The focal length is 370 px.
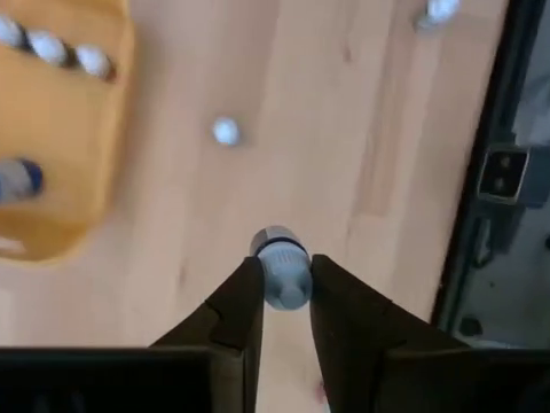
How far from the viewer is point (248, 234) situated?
0.326m

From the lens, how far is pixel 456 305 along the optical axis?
0.348 meters

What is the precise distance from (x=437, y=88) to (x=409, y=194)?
0.094 m

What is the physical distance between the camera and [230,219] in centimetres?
32.4

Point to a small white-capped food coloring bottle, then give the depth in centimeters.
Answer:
(283, 273), 9.8 centimeters

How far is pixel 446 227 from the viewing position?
34.5 cm

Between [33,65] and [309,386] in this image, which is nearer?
[33,65]

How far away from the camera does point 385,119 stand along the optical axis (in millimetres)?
328

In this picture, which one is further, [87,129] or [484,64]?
[484,64]

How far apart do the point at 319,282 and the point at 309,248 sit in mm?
246

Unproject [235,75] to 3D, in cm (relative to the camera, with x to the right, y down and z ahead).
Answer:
(-3.4, -11.0, 31.1)

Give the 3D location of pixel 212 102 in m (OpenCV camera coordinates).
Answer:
(-0.053, -0.087, 0.311)

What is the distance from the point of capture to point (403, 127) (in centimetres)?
33.1

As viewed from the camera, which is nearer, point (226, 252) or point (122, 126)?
point (122, 126)

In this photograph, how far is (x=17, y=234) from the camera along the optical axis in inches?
10.55

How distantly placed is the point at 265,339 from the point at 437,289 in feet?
0.544

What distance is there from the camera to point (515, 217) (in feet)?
1.027

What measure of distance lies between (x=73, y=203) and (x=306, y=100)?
0.216 meters
